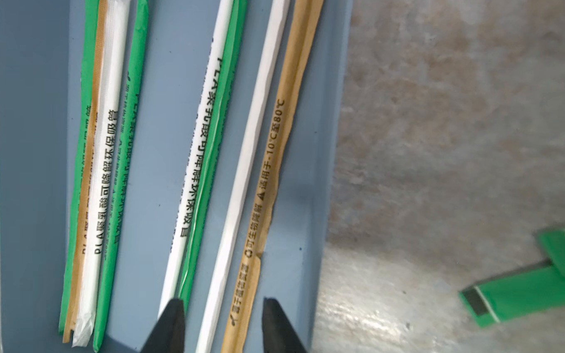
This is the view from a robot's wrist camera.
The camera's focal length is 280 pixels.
Question: From this vantage point, how far off is the surface at (280, 7)?
Answer: 123 millimeters

Question: From this vantage point, how far off is the storage box at pixel (36, 120)?
Answer: 150 millimeters

Question: From this vantage point, how far off is the surface at (461, 284)?
Answer: 135 millimeters

Question: From this vantage point, how far off is the surface at (197, 157)?
Answer: 140 millimeters

